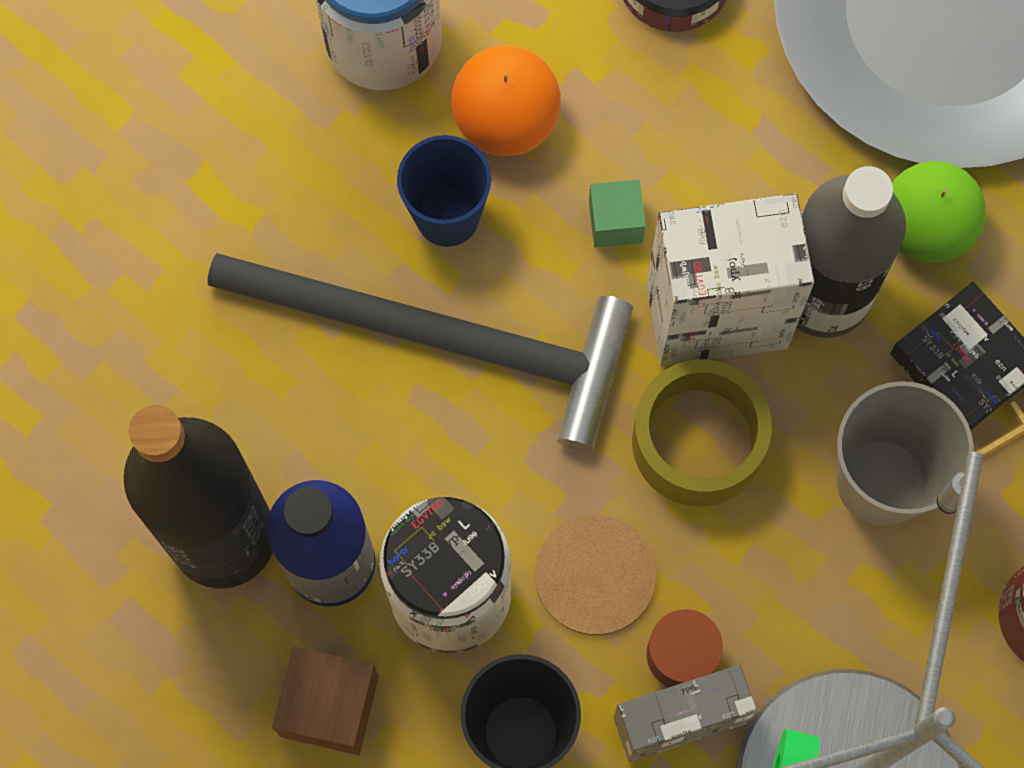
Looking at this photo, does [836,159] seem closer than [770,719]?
No

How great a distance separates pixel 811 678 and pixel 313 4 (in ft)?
2.052

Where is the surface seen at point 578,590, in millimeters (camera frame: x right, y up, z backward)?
(47, -145, -1553)

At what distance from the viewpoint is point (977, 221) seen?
5.155ft

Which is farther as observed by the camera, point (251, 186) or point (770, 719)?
point (251, 186)

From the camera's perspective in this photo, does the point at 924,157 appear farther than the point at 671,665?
Yes

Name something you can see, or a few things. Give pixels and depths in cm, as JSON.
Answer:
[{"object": "cup", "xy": [444, 188], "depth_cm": 163.2}, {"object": "jar", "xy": [447, 574], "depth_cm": 141.7}]

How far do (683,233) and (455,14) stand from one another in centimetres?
31.9

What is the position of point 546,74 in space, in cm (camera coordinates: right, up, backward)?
(2.5, 22.3, -159.5)

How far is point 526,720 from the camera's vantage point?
5.014 feet

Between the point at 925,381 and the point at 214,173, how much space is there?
1.776 ft

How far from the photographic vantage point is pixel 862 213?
1410 mm

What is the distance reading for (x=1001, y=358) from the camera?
5.160 ft

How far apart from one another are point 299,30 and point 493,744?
556 millimetres

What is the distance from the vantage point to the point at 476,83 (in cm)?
158.6

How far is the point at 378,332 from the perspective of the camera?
160.8 cm

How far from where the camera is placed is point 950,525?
156.8cm

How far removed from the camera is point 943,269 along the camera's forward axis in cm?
161.9
